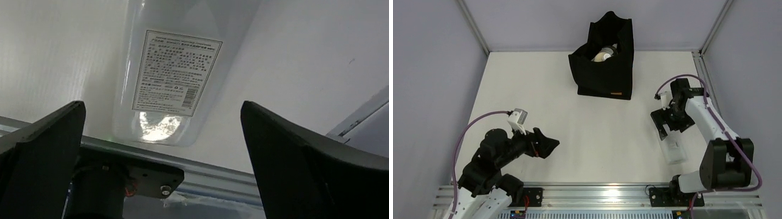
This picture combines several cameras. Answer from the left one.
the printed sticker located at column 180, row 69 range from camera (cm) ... 18.5
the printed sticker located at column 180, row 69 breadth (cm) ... 4.7
